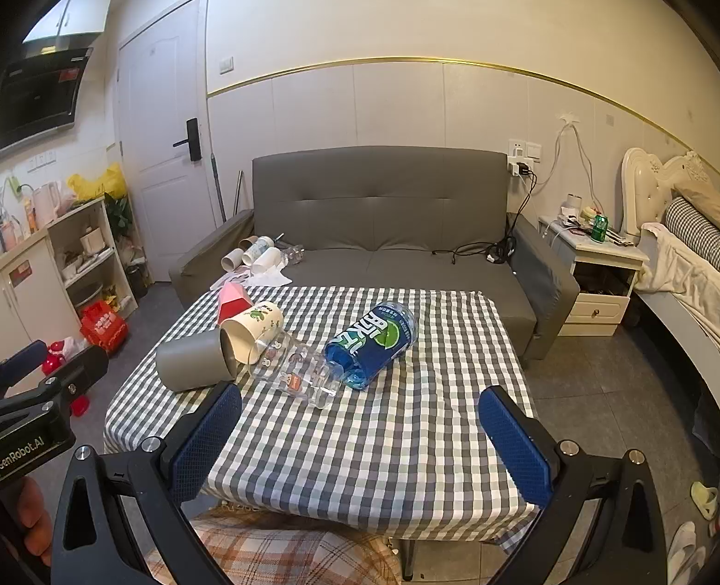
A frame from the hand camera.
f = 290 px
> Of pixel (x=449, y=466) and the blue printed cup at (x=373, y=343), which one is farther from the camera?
blue printed cup at (x=373, y=343)
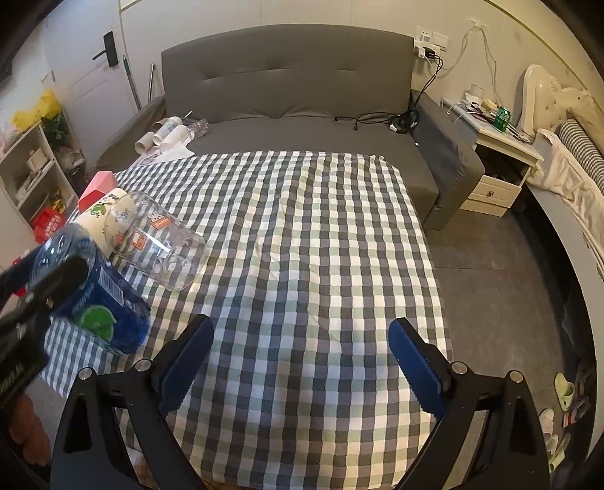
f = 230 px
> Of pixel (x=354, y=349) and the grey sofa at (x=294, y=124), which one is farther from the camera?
grey sofa at (x=294, y=124)
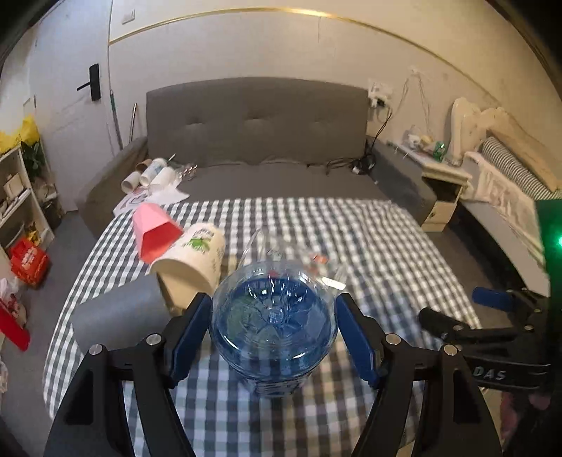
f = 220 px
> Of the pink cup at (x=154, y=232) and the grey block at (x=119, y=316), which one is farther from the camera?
pink cup
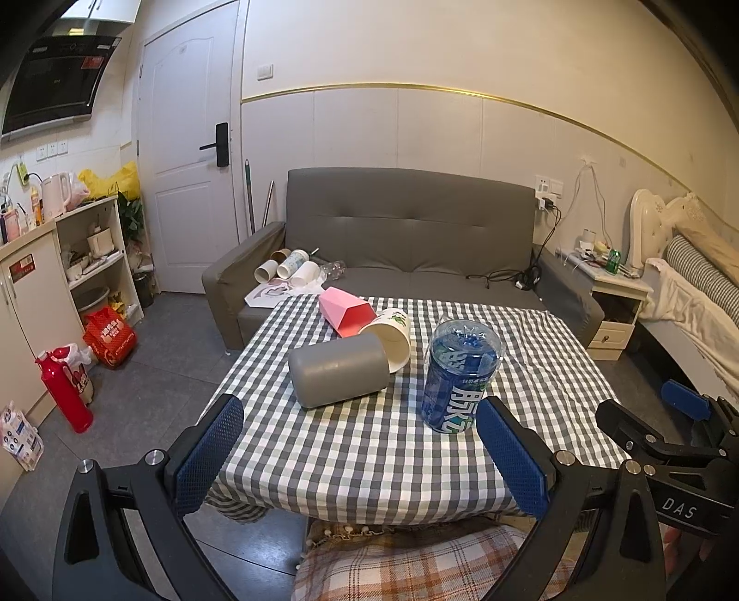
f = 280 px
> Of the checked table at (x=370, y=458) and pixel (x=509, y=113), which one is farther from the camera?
pixel (x=509, y=113)
